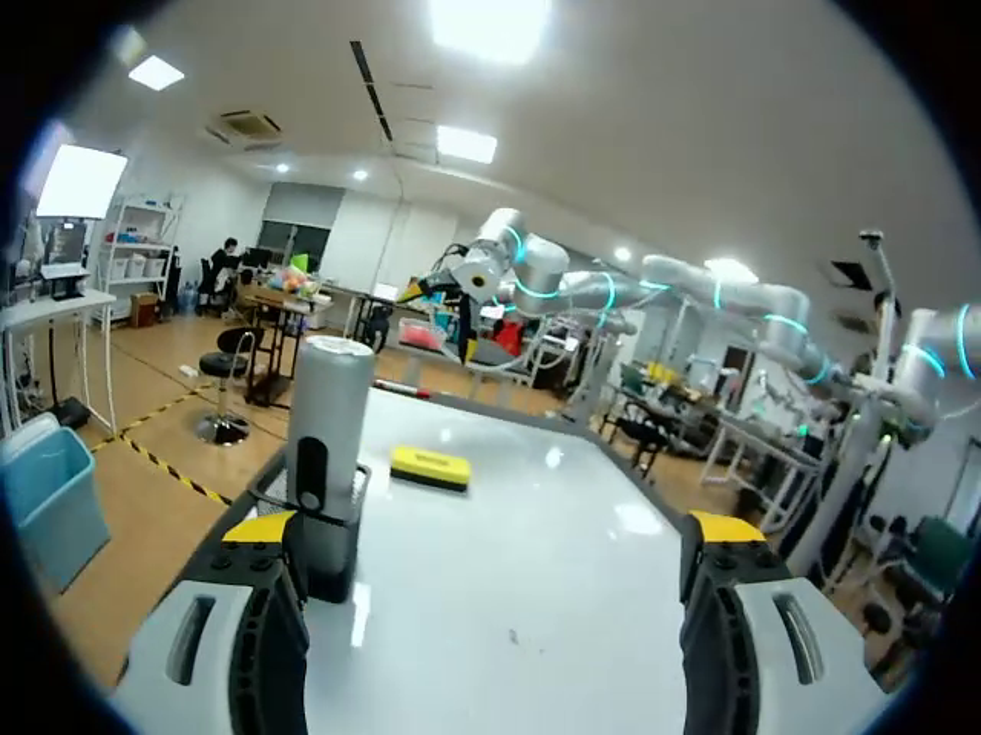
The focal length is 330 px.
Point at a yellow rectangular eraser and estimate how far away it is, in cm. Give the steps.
Position in the image: (420, 466)
Edges: (391, 459), (469, 476)
Size in pixels = sqrt((469 - 391)**2 + (476 - 459)**2) = 80 px
True size ~ 10.4 cm
Depth = focal length * true size / size in pixels = 330 * 10.4 / 80 = 42.9 cm
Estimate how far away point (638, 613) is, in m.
0.26
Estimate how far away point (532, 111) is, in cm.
184.1
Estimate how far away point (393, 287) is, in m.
4.86
